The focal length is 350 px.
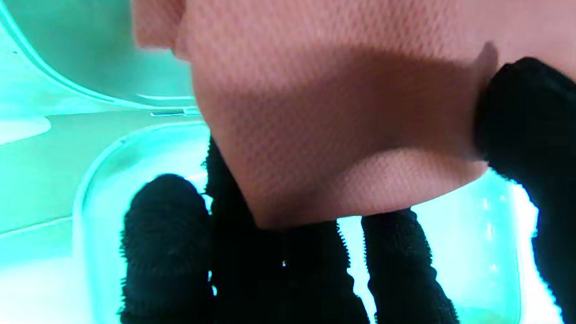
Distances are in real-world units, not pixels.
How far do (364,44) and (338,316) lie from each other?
7.1cm

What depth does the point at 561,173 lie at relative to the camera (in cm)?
5.7

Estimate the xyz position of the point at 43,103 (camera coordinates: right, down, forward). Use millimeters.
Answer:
(-166, -40, 260)

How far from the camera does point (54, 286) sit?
23.4 centimetres

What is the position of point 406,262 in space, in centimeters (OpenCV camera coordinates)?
(3.8, 3.2, 10.8)

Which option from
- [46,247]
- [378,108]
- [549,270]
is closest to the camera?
[549,270]

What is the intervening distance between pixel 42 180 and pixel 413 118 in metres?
0.278

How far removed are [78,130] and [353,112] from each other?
275 mm

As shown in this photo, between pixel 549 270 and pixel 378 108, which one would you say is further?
pixel 378 108

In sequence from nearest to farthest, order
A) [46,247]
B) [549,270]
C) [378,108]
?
[549,270] → [378,108] → [46,247]

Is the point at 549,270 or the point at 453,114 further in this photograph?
the point at 453,114

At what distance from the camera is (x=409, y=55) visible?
0.074m

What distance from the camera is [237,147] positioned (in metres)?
0.074

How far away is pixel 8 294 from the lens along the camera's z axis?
224 mm

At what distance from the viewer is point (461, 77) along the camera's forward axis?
7.6 cm

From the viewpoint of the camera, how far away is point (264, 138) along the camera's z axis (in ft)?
0.243

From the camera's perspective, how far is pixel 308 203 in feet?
0.274

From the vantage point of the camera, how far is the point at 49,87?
0.248 m

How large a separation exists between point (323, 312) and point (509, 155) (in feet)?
0.204

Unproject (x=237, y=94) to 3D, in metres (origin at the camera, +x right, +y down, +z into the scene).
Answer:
(-0.009, -0.013, 0.068)

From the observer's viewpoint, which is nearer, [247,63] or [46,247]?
[247,63]

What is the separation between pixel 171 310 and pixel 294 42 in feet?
0.224
